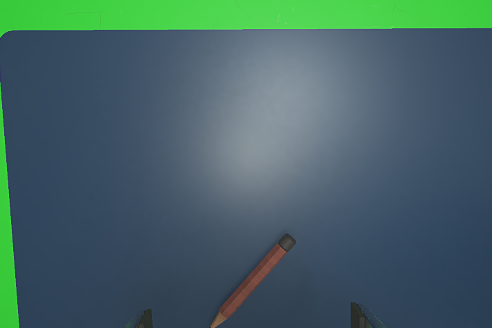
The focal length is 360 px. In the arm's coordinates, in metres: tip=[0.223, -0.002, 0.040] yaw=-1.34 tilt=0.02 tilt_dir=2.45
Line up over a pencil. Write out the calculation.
Pencil: at (253, 280)
Where the gripper would land: (251, 266)
Offset right in the image ≈ 0.001 m
Offset up in the image ≈ -0.005 m
Image right, in the arm's axes = (cos(yaw), sin(yaw)) = (cos(-1.34), sin(-1.34)) = (0.229, -0.973)
Image up, in the arm's axes = (-sin(yaw), cos(yaw)) = (0.973, 0.229)
Move = offset right × image right + offset up × image up = 0.001 × (0.229, -0.973) + (-0.005) × (0.973, 0.229) = (-0.005, -0.002) m
New position = tip + move = (0.223, -0.002) + (-0.005, -0.002) = (0.218, -0.004) m
Length of the move = √((-0.005)² + (-0.002)²) = 0.005 m
Lined up before moving (within 0.02 m)? 0.005 < 0.02, so yes
